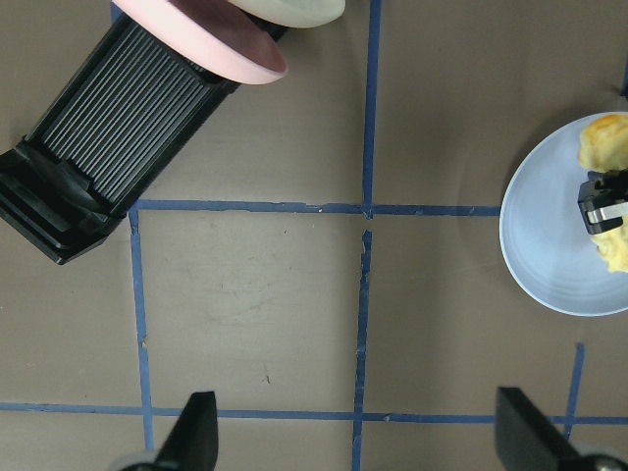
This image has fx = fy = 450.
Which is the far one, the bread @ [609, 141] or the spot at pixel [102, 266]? The spot at pixel [102, 266].
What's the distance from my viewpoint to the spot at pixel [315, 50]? Approx. 42.7 cm.
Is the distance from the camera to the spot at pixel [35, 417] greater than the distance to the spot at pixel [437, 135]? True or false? True.
